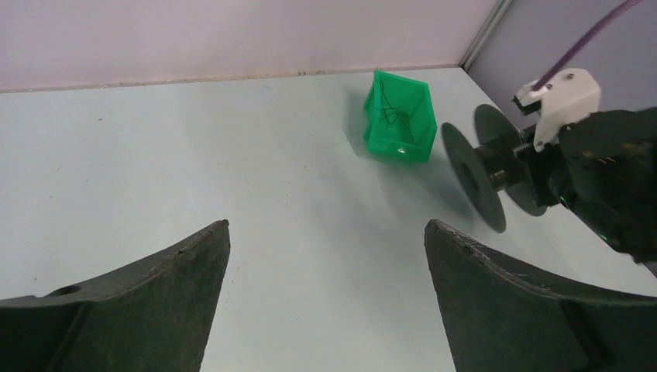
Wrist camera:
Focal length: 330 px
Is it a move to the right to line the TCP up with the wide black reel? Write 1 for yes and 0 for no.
1

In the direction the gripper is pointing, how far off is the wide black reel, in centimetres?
22.6 centimetres

